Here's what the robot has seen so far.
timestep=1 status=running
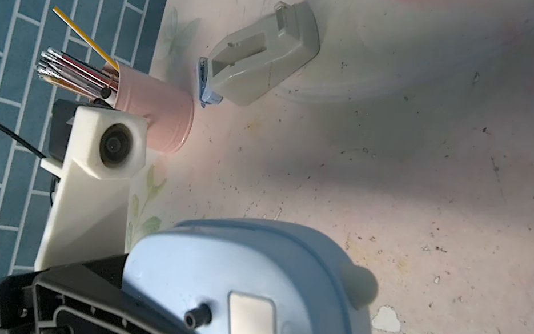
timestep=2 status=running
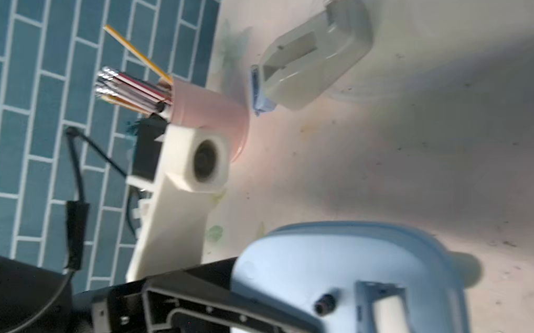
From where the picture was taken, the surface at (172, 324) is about 13.6 cm away.
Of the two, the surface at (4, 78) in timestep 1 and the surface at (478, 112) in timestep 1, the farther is the surface at (4, 78) in timestep 1.
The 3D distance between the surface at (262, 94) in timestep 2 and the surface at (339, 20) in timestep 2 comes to 13.1 cm.
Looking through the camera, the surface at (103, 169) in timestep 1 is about 16.6 cm away.
